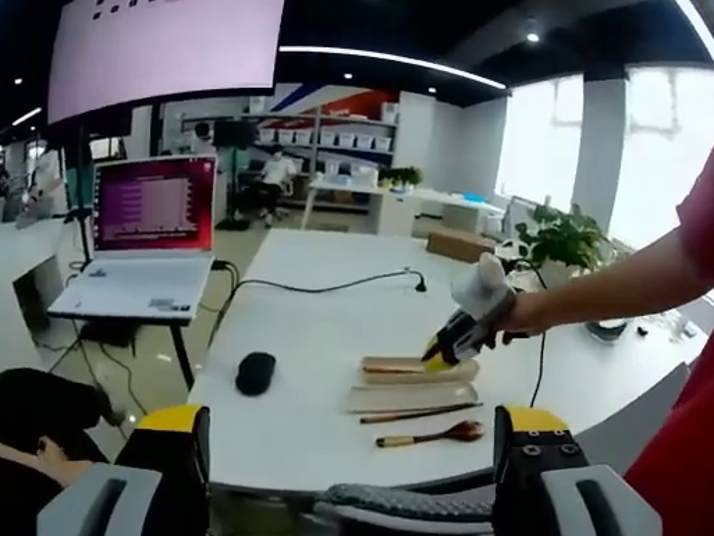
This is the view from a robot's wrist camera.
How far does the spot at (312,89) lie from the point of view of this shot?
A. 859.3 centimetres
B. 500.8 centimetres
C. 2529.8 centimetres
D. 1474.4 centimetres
B
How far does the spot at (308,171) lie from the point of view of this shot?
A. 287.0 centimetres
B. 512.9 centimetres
B
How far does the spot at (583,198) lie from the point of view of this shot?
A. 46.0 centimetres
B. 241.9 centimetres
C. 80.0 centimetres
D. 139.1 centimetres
B
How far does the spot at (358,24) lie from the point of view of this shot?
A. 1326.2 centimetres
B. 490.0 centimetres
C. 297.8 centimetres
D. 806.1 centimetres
C
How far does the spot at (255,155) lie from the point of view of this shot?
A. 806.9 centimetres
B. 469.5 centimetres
B
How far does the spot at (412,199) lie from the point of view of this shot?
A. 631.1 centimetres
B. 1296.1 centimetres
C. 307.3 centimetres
C
